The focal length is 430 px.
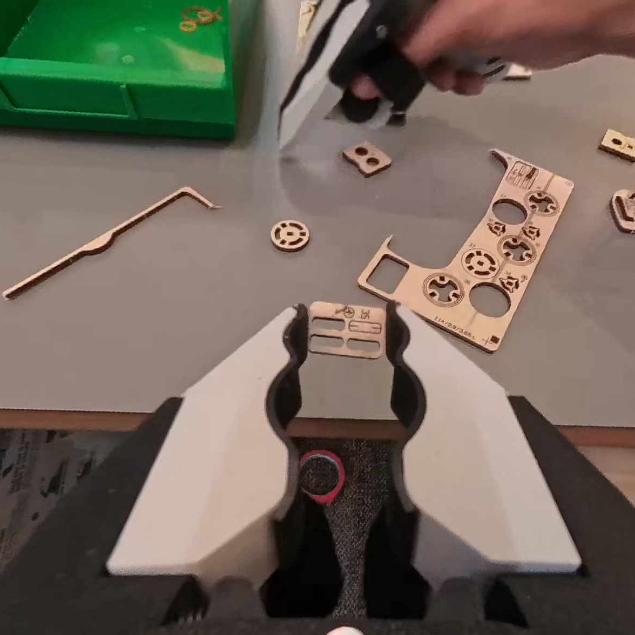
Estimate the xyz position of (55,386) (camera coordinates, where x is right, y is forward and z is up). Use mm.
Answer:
(-131, 229, -36)

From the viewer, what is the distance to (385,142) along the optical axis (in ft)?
1.10

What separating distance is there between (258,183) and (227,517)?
27.2 cm

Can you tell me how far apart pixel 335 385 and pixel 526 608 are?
0.17 metres

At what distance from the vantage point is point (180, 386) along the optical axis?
0.744 feet

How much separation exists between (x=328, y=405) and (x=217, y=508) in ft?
0.50

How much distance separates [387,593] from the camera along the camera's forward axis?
32.6cm

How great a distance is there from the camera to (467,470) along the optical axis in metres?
0.07

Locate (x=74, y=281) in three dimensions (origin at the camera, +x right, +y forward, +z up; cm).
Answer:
(-13.7, 26.3, 1.8)

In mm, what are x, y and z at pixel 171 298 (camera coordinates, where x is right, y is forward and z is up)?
(-81, 257, 9)

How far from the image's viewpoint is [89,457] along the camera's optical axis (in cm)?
57.4

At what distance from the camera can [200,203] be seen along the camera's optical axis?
0.981ft

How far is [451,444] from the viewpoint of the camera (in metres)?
0.08

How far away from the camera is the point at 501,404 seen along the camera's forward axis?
0.09 meters

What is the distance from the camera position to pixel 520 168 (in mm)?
319
